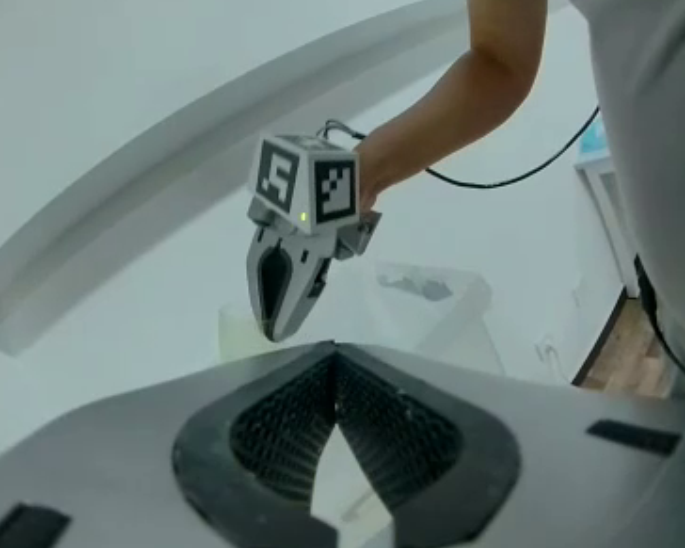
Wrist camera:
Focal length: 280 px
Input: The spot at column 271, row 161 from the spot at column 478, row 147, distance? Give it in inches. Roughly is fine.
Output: Approx. 29 inches.
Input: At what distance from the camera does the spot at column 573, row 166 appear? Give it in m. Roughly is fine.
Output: Approx. 0.84 meters.
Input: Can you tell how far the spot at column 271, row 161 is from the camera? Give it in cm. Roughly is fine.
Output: Approx. 22 centimeters.
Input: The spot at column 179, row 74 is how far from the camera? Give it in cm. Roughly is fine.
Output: Approx. 37 centimeters.
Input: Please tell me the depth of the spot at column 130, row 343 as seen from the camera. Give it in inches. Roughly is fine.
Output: Approx. 22 inches.
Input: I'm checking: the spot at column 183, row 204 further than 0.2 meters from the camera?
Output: Yes.
